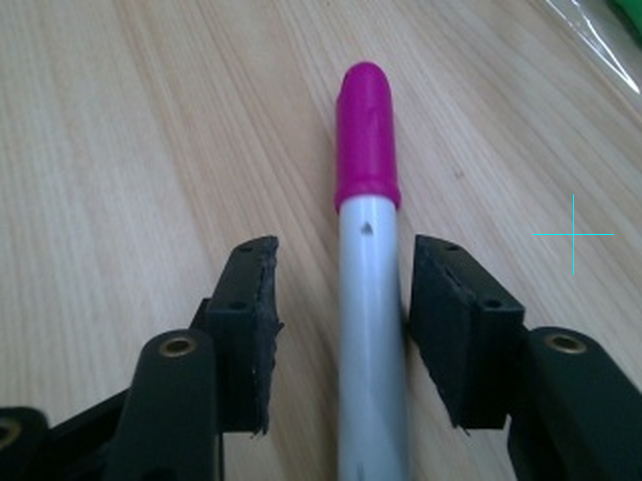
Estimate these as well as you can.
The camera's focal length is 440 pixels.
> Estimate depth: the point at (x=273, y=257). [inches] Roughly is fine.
4 inches
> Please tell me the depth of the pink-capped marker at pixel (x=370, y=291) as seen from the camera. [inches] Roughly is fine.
4 inches
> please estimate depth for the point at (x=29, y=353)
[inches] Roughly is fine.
4 inches
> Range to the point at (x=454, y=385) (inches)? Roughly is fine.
3 inches
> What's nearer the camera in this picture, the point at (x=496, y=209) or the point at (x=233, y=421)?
the point at (x=233, y=421)
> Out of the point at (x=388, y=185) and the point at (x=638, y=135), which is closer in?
the point at (x=388, y=185)
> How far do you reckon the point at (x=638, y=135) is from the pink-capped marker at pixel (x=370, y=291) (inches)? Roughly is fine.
4 inches
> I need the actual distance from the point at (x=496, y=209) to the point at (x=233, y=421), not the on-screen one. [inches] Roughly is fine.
4 inches
